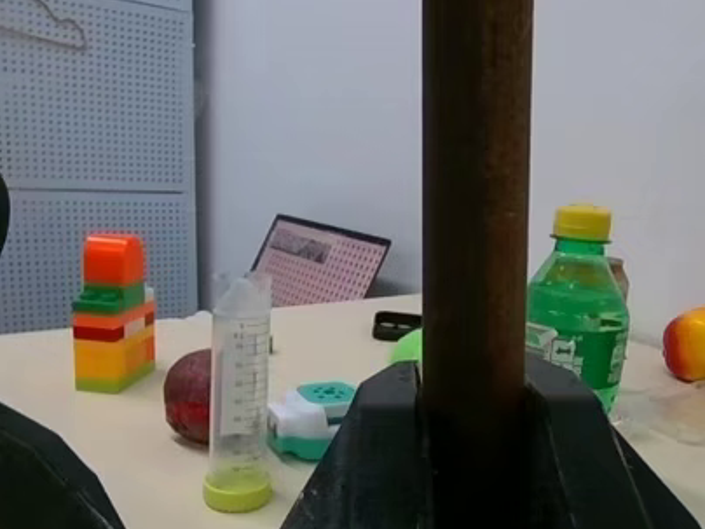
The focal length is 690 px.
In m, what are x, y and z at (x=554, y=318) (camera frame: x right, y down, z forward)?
(0.105, 0.028, 0.354)

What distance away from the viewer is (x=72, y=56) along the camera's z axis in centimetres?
133.3

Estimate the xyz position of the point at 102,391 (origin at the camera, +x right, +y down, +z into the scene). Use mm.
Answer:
(-186, 95, 516)

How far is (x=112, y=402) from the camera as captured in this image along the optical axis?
0.499 m

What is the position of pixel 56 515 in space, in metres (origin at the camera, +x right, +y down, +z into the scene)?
(-0.064, 0.055, 0.149)

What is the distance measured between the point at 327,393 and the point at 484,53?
1.238ft

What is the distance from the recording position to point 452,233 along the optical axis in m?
0.076

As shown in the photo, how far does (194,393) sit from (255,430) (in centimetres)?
7.9

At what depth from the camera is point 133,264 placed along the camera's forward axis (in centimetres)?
53.1

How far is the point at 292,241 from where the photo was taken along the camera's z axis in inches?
46.72

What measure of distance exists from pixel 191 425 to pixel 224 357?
0.332 ft

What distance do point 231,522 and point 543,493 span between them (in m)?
0.297

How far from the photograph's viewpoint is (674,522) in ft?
0.203

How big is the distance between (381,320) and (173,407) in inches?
13.00

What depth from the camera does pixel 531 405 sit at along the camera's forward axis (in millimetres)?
78

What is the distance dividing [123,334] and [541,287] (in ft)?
1.029

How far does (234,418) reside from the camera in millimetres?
342

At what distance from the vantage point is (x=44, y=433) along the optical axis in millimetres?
162
